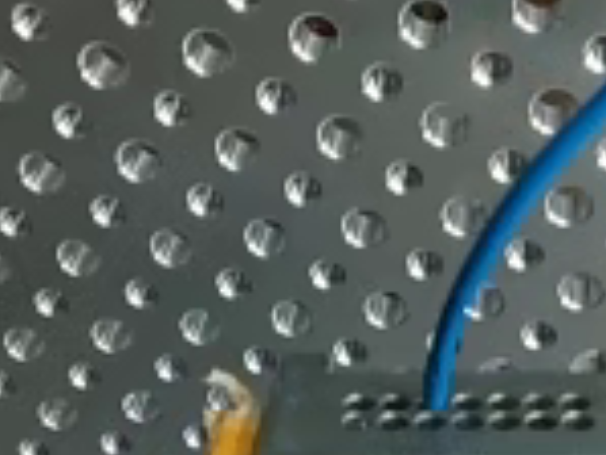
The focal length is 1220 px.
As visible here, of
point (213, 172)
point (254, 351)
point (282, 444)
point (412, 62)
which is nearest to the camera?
point (282, 444)

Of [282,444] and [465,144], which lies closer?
[282,444]

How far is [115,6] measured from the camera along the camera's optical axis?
22.6cm

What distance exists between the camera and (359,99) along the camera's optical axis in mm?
226

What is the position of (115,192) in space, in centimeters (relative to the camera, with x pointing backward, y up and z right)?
(-24.9, 0.7, -3.7)

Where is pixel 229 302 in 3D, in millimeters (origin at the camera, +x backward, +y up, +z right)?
(-258, -16, -15)

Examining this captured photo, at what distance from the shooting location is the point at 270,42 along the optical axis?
22.4 cm

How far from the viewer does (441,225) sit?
23.8 centimetres

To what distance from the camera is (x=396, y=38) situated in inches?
8.59

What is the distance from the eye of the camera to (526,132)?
0.732ft

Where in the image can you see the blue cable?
(457, 318)

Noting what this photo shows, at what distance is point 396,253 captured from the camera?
244 mm

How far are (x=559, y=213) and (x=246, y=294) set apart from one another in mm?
68

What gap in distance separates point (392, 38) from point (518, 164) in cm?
3.4

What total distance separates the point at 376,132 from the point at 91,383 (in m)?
0.095

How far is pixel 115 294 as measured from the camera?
0.861 feet

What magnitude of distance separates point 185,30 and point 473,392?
0.124 m

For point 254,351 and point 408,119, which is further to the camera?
point 254,351
